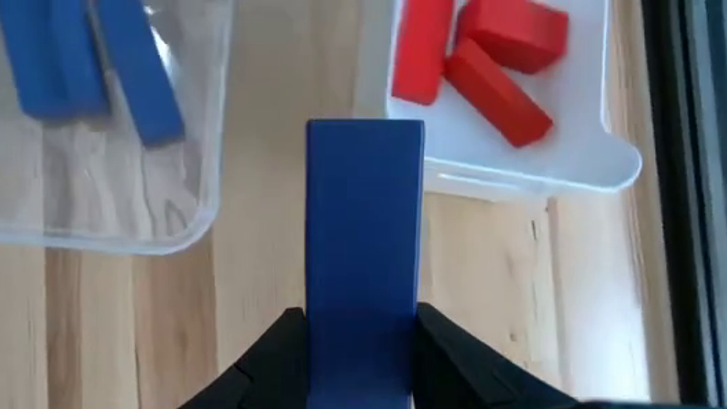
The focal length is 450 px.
The vector from the red block at pixel [475, 75] to the blue block at pixel [362, 152] has a length of two hundred sixteen millimetres.
The span of the red block at pixel [475, 75] along its longest direction is seventy-six millimetres.
The nearer to the camera, of the blue block at pixel [362, 152] and the red block at pixel [475, 75], is the blue block.
